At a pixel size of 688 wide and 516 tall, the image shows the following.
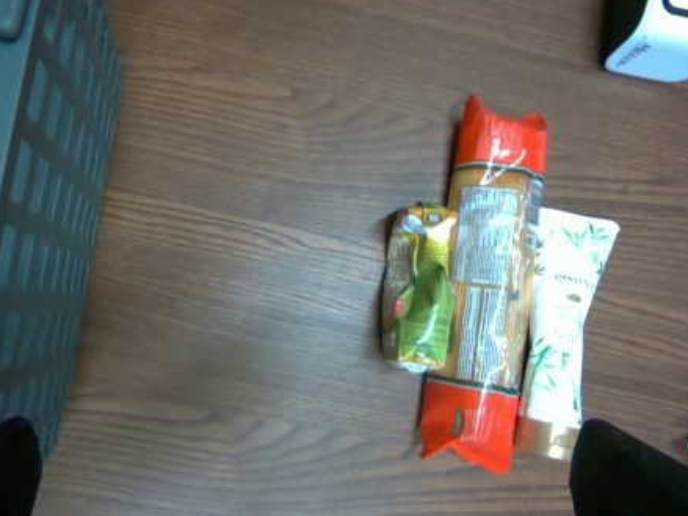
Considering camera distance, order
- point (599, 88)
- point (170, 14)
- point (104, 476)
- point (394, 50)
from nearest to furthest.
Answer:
point (104, 476) < point (170, 14) < point (394, 50) < point (599, 88)

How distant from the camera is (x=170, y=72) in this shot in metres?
0.43

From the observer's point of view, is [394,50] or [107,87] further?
[394,50]

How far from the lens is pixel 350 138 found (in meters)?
0.46

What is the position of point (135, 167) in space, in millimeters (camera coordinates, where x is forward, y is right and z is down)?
(419, -177, -77)

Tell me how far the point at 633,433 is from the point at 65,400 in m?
0.48

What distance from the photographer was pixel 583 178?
49.6 centimetres

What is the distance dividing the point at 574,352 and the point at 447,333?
115mm

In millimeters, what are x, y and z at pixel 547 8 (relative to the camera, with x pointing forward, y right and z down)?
(509, 195, -240)

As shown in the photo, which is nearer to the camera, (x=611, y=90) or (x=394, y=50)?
(x=394, y=50)

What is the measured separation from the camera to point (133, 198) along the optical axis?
16.37 inches

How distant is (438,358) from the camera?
388 mm

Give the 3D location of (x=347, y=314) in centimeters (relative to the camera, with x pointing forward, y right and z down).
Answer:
(44.0, 0.2, 4.9)

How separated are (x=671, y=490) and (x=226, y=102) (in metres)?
0.43

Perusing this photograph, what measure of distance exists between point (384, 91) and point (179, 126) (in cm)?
18.6

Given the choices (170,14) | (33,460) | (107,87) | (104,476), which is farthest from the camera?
(170,14)

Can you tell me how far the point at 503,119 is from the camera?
442 mm

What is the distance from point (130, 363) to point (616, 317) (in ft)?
1.42

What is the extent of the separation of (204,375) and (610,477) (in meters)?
0.37

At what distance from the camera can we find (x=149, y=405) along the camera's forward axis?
40.1cm

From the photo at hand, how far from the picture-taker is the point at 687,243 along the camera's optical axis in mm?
509

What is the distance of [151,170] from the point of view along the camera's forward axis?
0.42m

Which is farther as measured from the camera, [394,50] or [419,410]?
[394,50]
